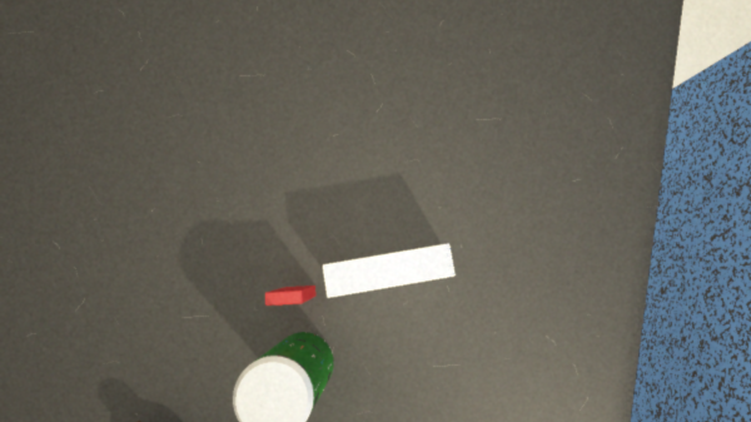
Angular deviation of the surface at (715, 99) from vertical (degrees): 0°
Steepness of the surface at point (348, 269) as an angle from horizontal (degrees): 0°
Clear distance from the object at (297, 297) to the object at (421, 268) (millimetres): 24 millimetres
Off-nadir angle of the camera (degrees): 6°
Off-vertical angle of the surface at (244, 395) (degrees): 90°
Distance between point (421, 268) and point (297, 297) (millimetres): 121 millimetres
